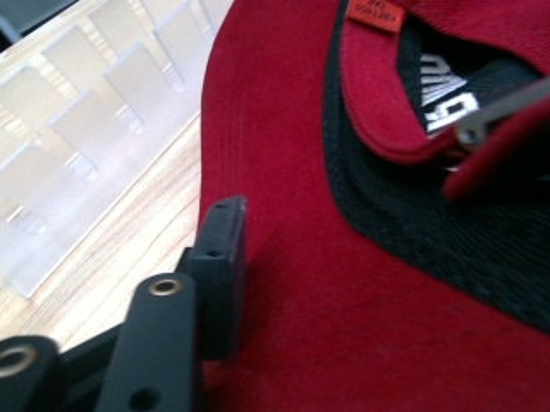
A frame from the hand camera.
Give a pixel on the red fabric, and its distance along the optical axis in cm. (313,258), 11.0 centimeters
